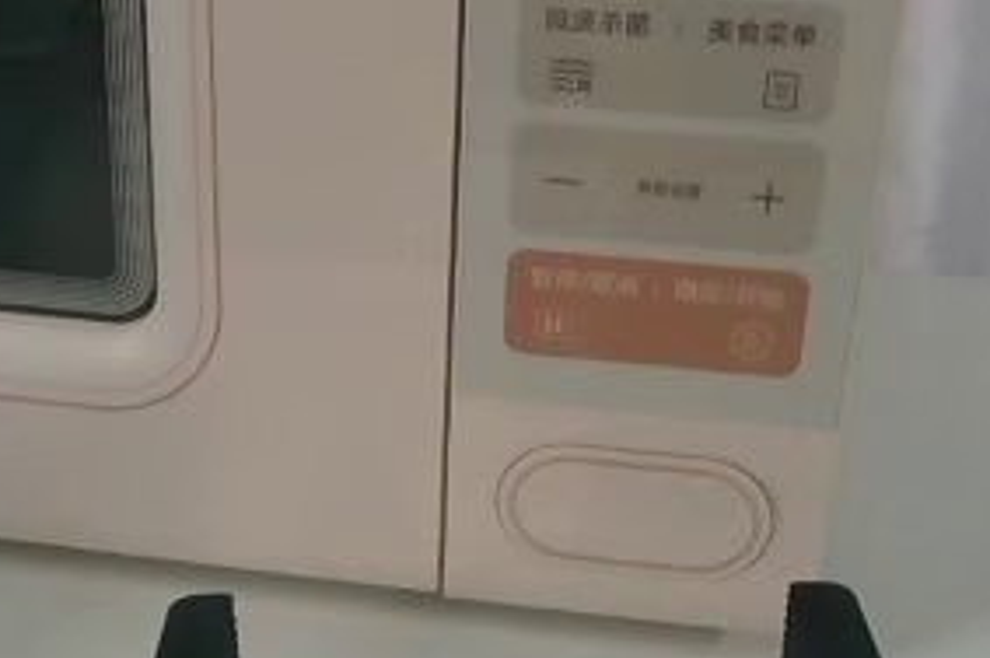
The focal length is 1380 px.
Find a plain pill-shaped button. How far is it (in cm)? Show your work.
Pixel: (641, 509)
Endpoints: (497, 495), (776, 523)
Size in the image = sqrt((776 - 497)**2 + (523 - 495)**2) = 280 px
True size ~ 5.8 cm
Distance = focal length * true size / size in the image = 1380 * 5.8 / 280 = 28.6 cm
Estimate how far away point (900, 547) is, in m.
0.349
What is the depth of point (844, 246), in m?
0.262
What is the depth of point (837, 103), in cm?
25.2
